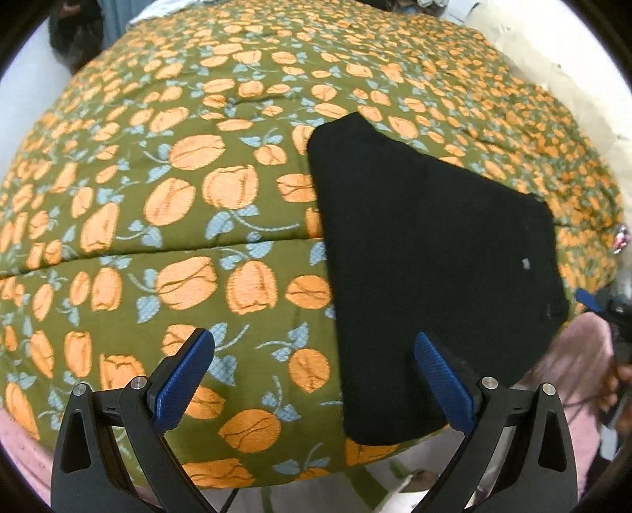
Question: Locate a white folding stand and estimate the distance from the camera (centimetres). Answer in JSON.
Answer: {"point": null, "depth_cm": null}

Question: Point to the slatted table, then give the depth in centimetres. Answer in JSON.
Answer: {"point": null, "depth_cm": null}

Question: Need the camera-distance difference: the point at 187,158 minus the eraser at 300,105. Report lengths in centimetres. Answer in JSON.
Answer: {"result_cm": null}

